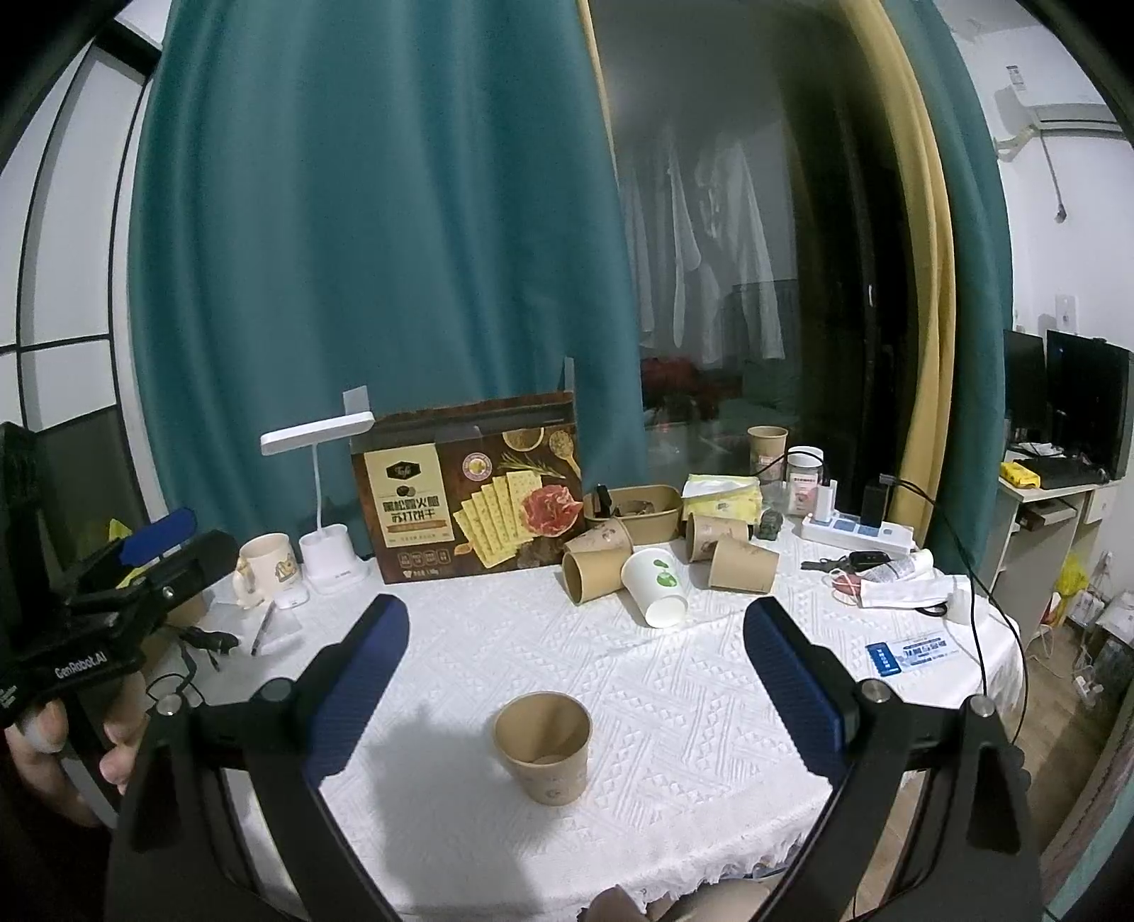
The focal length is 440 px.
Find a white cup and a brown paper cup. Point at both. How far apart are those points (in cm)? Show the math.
White cup: pixel (651, 574), depth ≈ 49.7 cm
Brown paper cup: pixel (541, 734), depth ≈ 31.4 cm
Gap in the image plane ≈ 15.3 cm
Depth gap = 49.7 − 31.4 = 18.3 cm
Total distance = √(gap in the image plane² + depth gap²) = √(15.3² + 18.3²) = 23.9 cm
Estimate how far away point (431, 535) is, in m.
0.61
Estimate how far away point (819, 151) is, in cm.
85.0
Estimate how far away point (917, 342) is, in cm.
75.6
